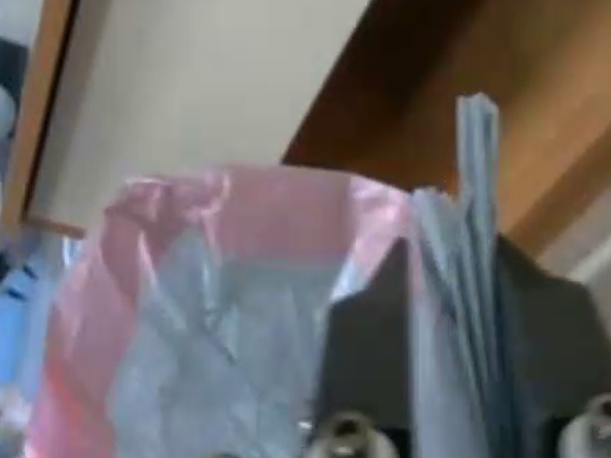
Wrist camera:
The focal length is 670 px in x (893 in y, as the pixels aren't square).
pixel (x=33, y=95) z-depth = 16.5 inches
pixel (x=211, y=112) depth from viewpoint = 18.2 inches
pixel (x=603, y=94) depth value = 19.9 inches
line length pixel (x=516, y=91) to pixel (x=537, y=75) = 1.0 inches
